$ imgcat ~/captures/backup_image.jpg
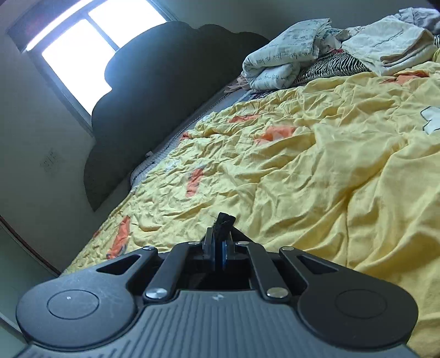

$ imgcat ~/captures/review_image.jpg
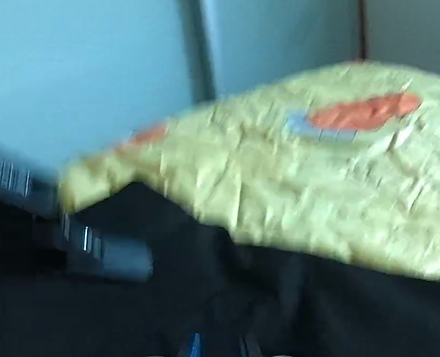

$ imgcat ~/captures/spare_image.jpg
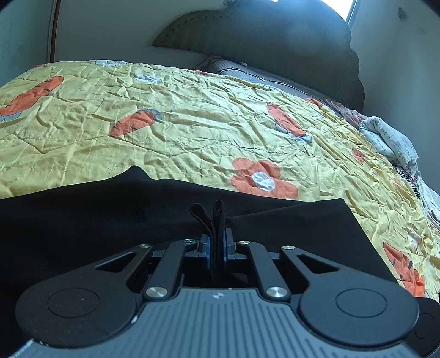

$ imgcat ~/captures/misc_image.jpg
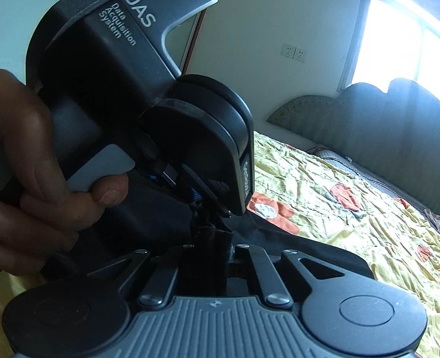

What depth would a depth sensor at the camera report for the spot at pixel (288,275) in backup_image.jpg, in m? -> I'd estimate 0.073 metres.
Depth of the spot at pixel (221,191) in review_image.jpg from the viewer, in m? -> Estimated at 0.331 metres.
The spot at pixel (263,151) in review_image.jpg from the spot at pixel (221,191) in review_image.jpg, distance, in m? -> It's about 0.080 metres.
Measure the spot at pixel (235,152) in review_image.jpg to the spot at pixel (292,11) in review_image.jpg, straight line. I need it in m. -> They're about 1.071 metres apart.
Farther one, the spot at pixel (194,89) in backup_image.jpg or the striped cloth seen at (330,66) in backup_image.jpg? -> The spot at pixel (194,89) in backup_image.jpg is more distant.
